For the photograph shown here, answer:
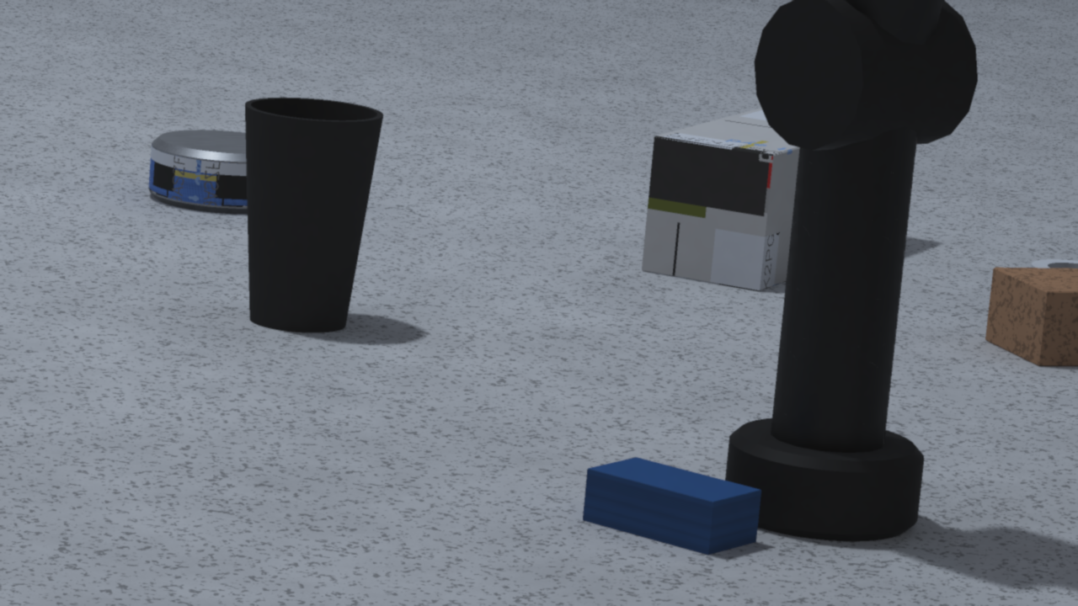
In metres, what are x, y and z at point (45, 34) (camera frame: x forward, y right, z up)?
(2.947, -0.358, 0.195)

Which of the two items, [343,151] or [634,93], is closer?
[343,151]

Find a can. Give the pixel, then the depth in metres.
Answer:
[200,170], 2.307 metres

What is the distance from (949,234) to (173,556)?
962 millimetres

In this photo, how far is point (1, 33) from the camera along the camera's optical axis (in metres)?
2.932

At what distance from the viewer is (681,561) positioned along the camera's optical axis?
165.1 centimetres

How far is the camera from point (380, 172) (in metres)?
2.494

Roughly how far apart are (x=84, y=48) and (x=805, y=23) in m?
1.292

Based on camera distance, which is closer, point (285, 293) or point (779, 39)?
point (779, 39)

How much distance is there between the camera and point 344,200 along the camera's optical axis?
78.96 inches

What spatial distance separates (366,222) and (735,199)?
231mm

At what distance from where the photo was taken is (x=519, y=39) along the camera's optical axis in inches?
123.76

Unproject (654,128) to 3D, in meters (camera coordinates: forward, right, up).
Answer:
(2.764, 0.079, 0.119)

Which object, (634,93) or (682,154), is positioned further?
(634,93)

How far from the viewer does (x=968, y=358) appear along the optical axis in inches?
82.64

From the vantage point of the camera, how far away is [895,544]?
5.608 ft

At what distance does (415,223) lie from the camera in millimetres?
2338

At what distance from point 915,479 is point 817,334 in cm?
7.6
